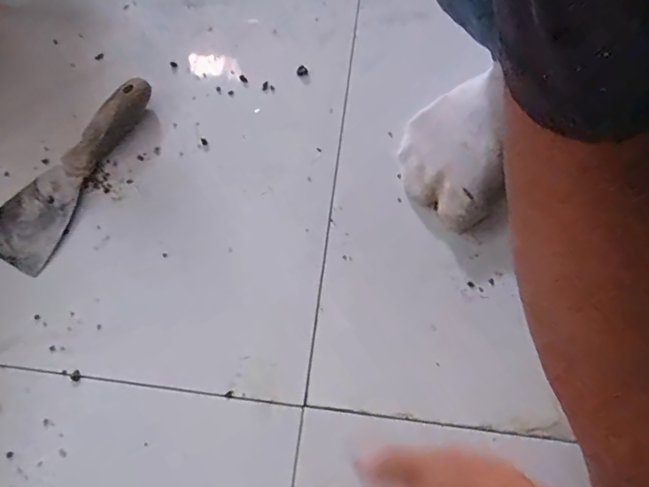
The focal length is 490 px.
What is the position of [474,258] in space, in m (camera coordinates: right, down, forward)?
(0.123, 0.013, 0.411)

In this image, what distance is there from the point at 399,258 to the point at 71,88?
36.3 cm

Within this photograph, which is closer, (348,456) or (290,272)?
(348,456)

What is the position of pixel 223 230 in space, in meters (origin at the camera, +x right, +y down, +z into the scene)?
(-0.087, -0.011, 0.424)

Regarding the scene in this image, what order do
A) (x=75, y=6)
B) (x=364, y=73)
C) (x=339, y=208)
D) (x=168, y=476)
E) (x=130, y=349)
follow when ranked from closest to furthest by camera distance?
(x=168, y=476), (x=130, y=349), (x=339, y=208), (x=364, y=73), (x=75, y=6)

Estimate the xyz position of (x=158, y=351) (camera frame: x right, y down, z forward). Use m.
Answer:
(-0.129, 0.084, 0.380)

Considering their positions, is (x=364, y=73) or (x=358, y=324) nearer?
(x=358, y=324)

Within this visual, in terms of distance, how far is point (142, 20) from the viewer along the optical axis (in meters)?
0.540

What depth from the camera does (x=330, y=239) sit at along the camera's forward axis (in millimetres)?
419

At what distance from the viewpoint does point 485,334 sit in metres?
0.384

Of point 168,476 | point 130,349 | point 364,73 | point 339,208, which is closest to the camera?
point 168,476

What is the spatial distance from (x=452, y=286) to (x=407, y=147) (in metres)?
0.131

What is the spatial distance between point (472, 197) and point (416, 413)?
0.174 meters

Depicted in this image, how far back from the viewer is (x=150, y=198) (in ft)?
1.436

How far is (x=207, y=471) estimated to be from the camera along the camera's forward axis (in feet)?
1.137

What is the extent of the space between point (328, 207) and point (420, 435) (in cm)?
19.6

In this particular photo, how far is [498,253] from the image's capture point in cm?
41.0

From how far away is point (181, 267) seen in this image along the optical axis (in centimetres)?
41.0

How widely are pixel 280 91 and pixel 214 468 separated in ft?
1.114

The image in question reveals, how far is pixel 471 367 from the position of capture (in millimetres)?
374

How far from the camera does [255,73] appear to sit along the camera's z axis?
0.496m

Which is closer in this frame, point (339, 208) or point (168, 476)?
point (168, 476)

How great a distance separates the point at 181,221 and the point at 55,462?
0.205 meters
